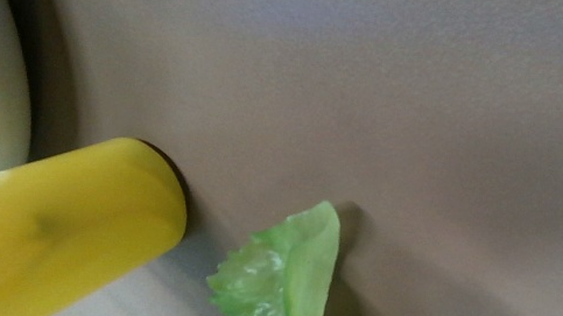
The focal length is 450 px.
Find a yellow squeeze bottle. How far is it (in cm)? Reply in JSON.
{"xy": [57, 225], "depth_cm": 13.0}
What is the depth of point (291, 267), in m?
0.132
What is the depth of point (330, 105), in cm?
12.4
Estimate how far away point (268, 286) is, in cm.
14.7
